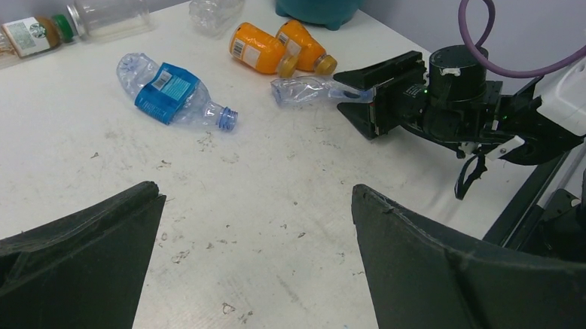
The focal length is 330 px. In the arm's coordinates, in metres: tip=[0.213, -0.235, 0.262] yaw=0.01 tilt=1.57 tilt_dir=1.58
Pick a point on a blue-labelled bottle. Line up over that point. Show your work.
Blue-labelled bottle: pixel (168, 93)
Where the gripper would land: (233, 317)
Gap right in the image ≈ -0.123 m
Gap up in the image ≈ 0.301 m
Image right, in the arm's axes = (cos(yaw), sin(yaw)) = (cos(0.01), sin(0.01)) = (1.000, 0.010)
Image up, in the arm's axes = (-sin(yaw), cos(yaw)) = (-0.010, 1.000)
Move = gap right × image right + gap up × image up = -0.123 × (1.000, 0.010) + 0.301 × (-0.010, 1.000) = (-0.126, 0.300) m
New position = tip + move = (0.213, -0.235) + (-0.126, 0.300) = (0.087, 0.065) m
Distance to move = √((-0.126)² + 0.300²) = 0.325 m
Already lined up (within 0.02 m)? 0.325 ≥ 0.02, so no
